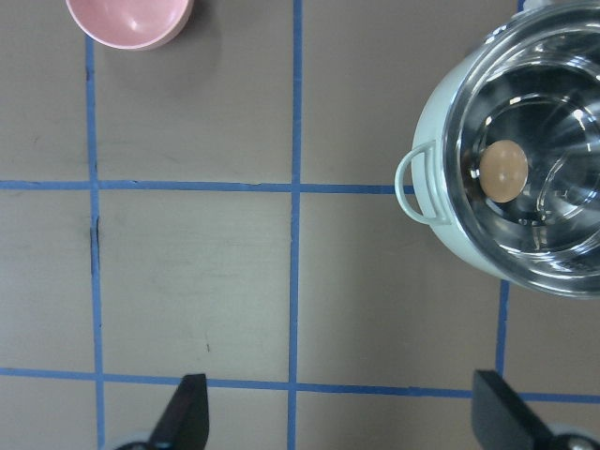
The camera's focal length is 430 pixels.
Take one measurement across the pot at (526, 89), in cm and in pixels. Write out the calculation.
Real size ≈ 20.6 cm
Edge pixels: (497, 29), (497, 276)
Size in pixels = 276 - 29 = 247 px
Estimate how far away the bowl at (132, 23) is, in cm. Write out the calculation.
Real size ≈ 11.4 cm
Edge pixels: (78, 25), (184, 25)
Size in pixels = 184 - 78 = 106 px
Depth = focal length * real size / size in pixels = 430 * 11.4 / 106 = 46.2 cm
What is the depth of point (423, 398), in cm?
50.8
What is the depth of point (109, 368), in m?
0.525
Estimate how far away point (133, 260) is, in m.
0.512
